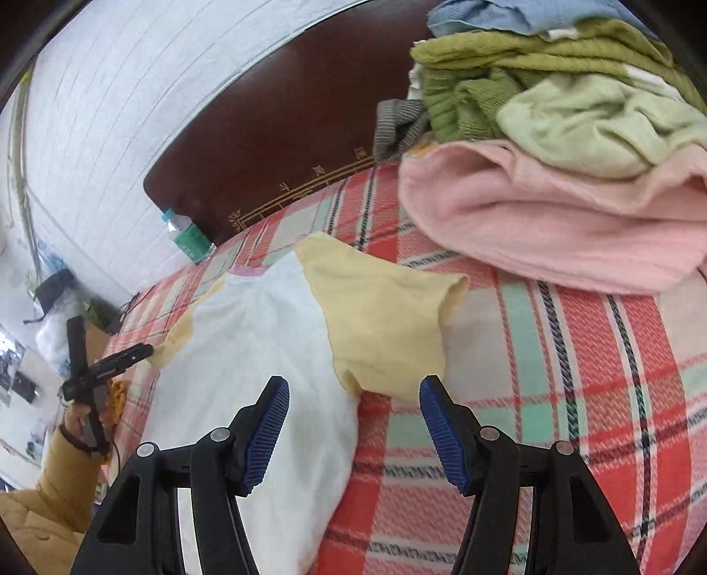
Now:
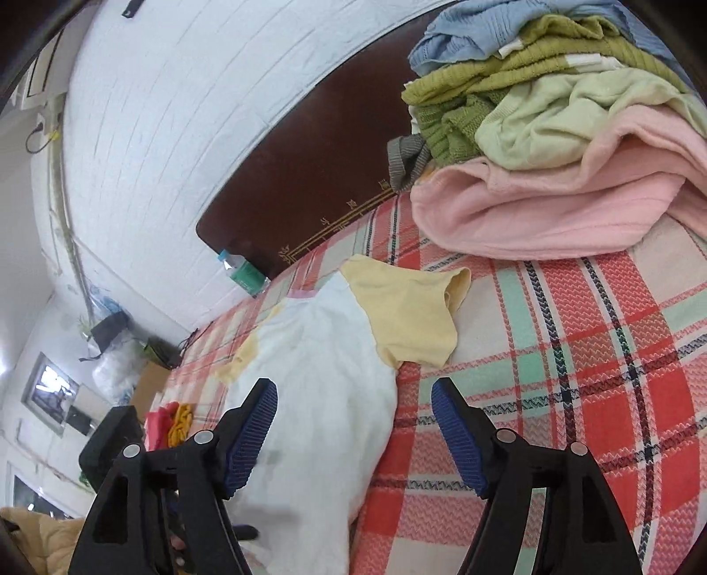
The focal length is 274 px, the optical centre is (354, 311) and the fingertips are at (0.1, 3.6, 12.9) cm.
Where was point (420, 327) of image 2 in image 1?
[395, 342]
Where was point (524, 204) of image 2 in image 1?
[547, 209]
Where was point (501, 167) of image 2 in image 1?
[535, 159]
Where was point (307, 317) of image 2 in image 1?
[250, 302]
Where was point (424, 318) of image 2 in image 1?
[401, 331]
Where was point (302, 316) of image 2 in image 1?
[244, 298]
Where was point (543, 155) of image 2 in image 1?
[599, 160]
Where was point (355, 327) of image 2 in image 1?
[307, 326]
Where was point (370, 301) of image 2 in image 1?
[329, 295]
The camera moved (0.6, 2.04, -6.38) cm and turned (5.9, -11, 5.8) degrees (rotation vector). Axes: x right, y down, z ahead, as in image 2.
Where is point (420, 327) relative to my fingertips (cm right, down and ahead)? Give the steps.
Same point in image 1: (395, 342)
Lens distortion: small
Without the rotation = (395, 342) rotated by (-5.9, 11, -5.8) degrees = (457, 366)
Shift in y = 366 - 327 = 39 px
Pixels from centre = 366 - 311 = 55 px
Depth = (focal length · move down - pixels from centre · move ahead) / shift = (274 · 2.04 - 55 · (-6.38)) / 39 = (558.96 - (-350.9)) / 39 = 909.86 / 39 = 23.3 cm
Right of the camera ≈ 5.8 cm
Down from the camera ≈ 1.4 cm
From the fingertips = (right, down, depth) - fingertips = (5.8, 1.4, 23.3) - (0.1, 3.6, 12.9) = (5.7, -2.2, 10.4) cm
Between the fingers? no
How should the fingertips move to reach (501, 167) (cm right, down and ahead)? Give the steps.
Same point in image 1: (535, 159)
Lens distortion: too large to triangulate
Depth ≈ 17.5 cm
Right of the camera ≈ 11.8 cm
Down from the camera ≈ -11.5 cm
From the fingertips = (right, down, depth) - fingertips = (11.8, -11.5, 17.5) - (0.1, 3.6, 12.9) = (11.7, -15.1, 4.6) cm
Between the fingers? no
